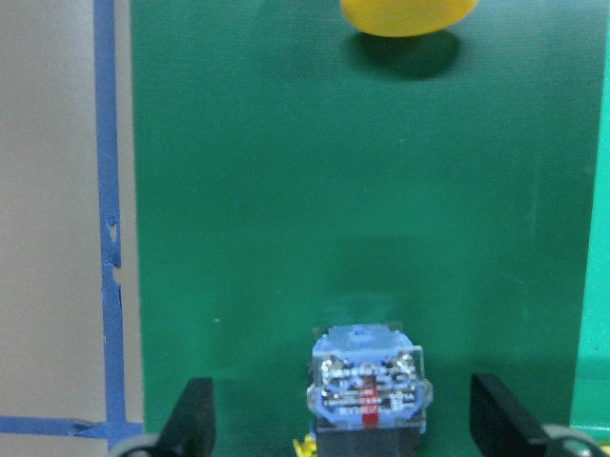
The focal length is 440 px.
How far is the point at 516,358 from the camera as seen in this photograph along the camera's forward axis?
5.90 inches

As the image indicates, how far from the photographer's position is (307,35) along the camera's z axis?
0.449 ft

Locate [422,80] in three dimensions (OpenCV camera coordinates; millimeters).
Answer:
(36, -46, 138)

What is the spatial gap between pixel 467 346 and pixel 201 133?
0.112 meters

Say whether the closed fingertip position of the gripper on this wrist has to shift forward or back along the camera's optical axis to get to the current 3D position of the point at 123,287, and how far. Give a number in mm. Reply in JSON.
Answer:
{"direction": "forward", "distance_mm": 63}

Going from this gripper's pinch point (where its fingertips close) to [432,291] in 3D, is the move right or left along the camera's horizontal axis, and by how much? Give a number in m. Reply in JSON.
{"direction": "right", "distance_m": 0.030}

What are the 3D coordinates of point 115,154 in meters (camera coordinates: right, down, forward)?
(-0.093, -0.036, 0.215)

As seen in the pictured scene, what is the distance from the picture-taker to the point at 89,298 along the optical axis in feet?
0.737

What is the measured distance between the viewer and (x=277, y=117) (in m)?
0.140

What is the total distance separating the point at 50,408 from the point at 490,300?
22.5 cm

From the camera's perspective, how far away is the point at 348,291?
5.80 inches

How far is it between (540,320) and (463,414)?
1.61 inches

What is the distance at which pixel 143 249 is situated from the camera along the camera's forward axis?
5.74 inches

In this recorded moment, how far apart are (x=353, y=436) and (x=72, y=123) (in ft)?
0.616

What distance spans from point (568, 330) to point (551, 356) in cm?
1.0

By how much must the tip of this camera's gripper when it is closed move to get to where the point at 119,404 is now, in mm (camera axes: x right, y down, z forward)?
(-110, 34, 71)

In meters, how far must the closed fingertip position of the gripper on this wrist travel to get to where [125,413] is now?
0.135

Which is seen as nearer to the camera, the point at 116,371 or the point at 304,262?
the point at 304,262

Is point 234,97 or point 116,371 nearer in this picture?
point 234,97

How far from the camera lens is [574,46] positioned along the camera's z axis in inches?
5.37

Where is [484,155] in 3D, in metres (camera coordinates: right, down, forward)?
(0.057, -0.023, 0.141)

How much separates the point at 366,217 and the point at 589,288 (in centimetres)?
14.5

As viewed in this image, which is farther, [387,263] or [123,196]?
[123,196]

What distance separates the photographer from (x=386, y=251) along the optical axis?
146 millimetres

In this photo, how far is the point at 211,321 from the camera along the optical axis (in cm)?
14.9
